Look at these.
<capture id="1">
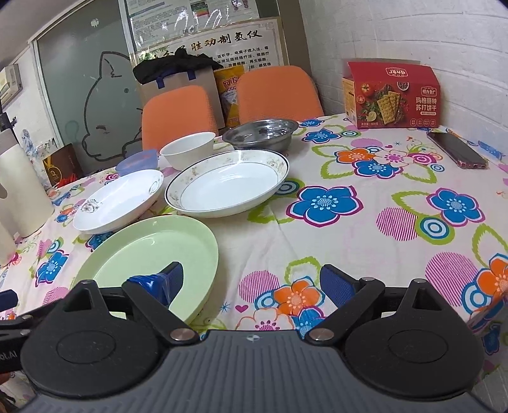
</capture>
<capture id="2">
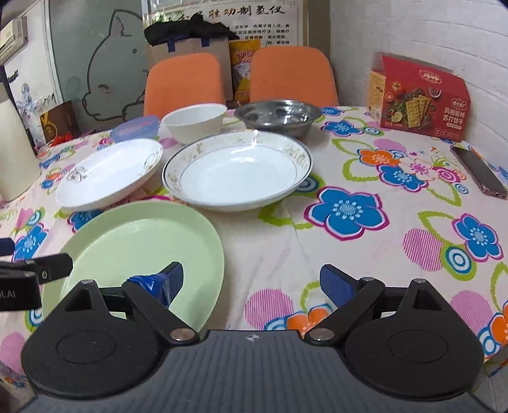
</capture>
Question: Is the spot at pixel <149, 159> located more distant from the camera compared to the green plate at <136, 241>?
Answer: yes

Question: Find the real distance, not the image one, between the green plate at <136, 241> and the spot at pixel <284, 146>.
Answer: around 22 centimeters

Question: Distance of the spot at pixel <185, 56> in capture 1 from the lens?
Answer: around 110 centimeters

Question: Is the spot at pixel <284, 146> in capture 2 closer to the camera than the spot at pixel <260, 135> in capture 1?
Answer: yes

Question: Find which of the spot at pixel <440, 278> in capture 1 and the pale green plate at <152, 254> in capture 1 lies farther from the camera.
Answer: the pale green plate at <152, 254> in capture 1

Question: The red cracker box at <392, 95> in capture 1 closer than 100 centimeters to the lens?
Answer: yes

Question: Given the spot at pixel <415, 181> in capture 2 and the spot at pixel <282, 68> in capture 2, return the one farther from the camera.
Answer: the spot at pixel <282, 68> in capture 2

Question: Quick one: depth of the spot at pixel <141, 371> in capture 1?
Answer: around 4 centimeters

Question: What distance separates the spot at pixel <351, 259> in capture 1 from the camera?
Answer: around 20 centimeters

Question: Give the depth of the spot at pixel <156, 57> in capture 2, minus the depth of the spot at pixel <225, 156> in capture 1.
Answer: 60 centimeters

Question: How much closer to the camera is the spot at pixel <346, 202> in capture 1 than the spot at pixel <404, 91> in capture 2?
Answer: 9 centimeters

